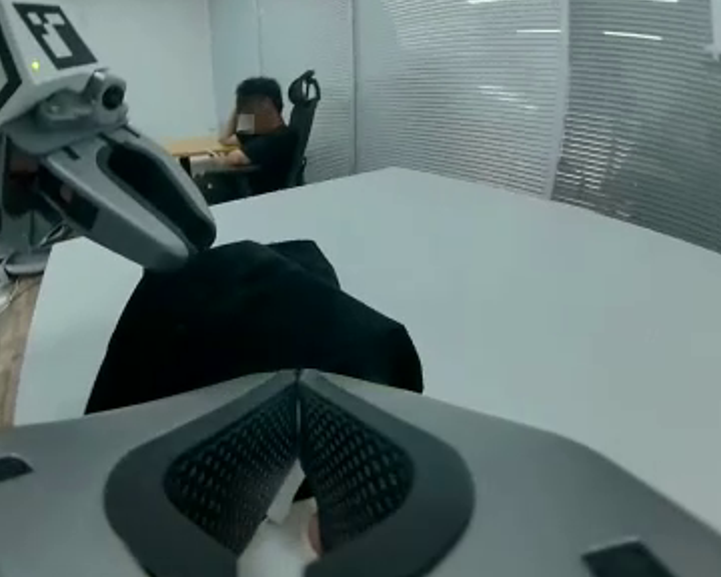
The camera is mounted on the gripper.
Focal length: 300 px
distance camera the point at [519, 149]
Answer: 1105 millimetres.
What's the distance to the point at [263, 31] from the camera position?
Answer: 1776 millimetres.
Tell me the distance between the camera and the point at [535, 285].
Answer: 391 millimetres.
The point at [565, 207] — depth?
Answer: 677 millimetres.
